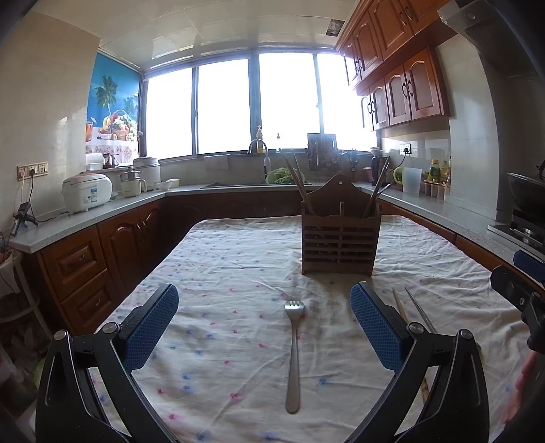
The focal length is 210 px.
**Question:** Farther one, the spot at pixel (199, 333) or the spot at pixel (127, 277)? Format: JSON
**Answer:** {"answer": "spot at pixel (127, 277)"}

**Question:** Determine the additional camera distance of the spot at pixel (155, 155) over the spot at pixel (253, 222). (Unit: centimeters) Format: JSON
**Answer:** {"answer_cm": 141.7}

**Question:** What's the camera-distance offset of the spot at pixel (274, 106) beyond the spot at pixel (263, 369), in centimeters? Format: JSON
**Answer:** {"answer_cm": 173.3}

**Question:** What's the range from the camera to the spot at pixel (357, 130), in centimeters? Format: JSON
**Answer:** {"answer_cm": 185.6}

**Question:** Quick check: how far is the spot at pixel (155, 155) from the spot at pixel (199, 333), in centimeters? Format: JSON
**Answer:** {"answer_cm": 239.9}

